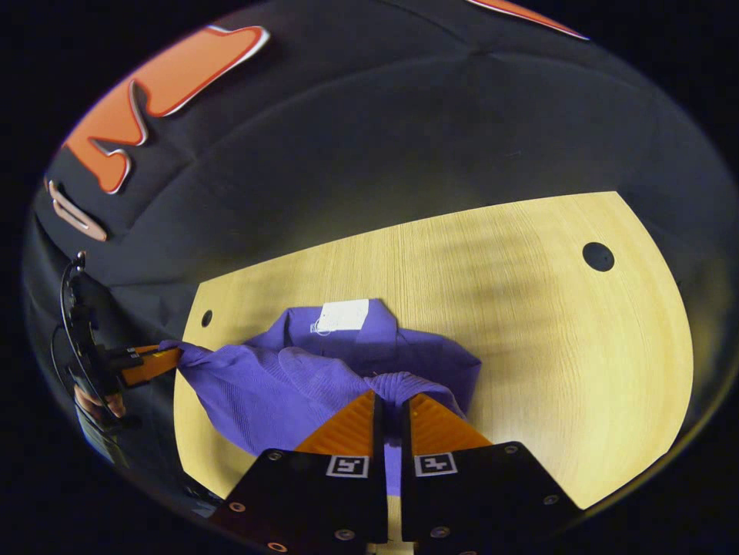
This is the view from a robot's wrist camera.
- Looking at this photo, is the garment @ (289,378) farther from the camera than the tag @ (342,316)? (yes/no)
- No
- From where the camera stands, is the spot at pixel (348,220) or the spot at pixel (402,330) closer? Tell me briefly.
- That would be the spot at pixel (402,330).
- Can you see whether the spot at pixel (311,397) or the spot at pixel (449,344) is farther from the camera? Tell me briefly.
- The farther one is the spot at pixel (449,344).
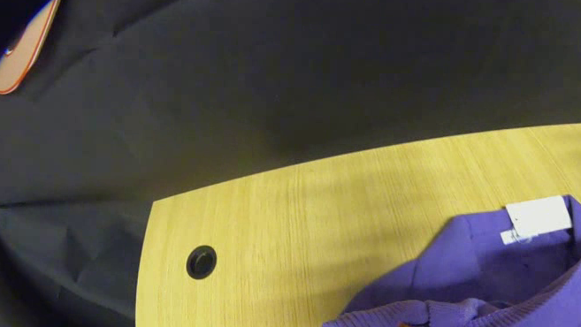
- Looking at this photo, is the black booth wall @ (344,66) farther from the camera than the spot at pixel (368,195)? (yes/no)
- No
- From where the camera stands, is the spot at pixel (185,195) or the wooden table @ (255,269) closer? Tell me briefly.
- That would be the wooden table @ (255,269).
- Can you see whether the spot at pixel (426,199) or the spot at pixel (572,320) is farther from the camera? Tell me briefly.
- The farther one is the spot at pixel (426,199).
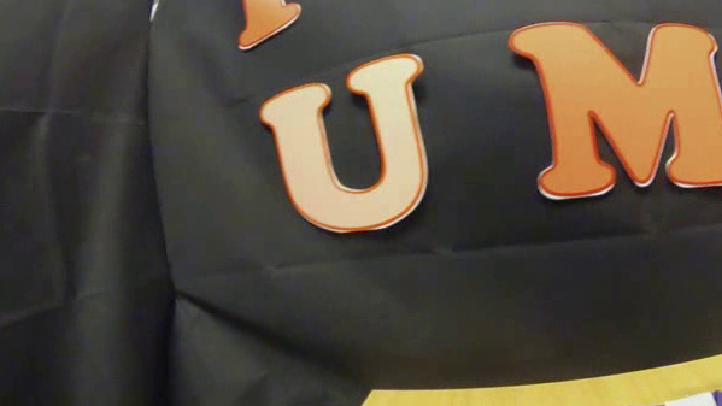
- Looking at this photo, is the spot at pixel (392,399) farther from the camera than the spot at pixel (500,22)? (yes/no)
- Yes
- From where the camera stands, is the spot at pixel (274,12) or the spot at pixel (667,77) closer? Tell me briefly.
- That would be the spot at pixel (667,77).
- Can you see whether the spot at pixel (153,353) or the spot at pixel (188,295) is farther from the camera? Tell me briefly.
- The farther one is the spot at pixel (188,295).
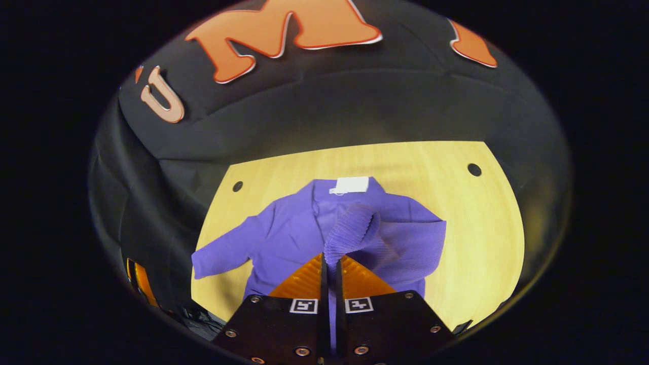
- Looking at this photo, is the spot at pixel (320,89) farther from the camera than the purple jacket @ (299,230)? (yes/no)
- No
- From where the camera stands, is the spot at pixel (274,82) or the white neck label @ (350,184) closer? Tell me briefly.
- That would be the spot at pixel (274,82).
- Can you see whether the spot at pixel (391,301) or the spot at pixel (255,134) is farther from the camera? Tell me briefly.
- The farther one is the spot at pixel (255,134).
